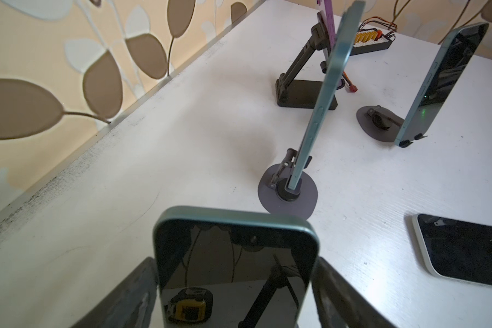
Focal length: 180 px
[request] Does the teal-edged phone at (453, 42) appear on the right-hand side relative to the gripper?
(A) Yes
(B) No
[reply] A
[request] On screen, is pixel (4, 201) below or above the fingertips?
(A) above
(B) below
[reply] A
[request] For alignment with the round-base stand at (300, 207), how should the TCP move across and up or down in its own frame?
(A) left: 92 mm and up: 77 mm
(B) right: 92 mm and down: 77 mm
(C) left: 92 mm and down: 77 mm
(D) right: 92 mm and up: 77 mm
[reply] B
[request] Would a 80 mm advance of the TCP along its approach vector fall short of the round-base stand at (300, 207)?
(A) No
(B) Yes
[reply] B
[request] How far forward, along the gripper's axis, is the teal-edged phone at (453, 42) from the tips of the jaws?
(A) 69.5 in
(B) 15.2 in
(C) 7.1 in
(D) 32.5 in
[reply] C
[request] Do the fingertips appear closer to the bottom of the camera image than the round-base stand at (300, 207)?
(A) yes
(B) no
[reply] A
